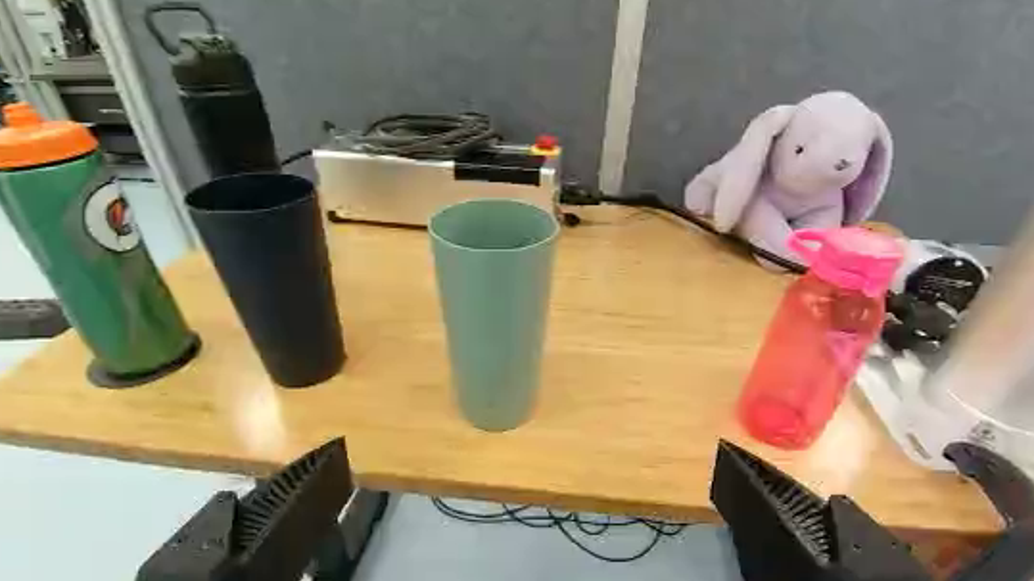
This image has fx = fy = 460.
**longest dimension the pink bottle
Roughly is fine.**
Around 174 millimetres.

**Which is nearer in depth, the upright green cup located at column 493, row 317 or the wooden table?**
The upright green cup.

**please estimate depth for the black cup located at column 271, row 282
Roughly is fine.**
Around 340 millimetres.

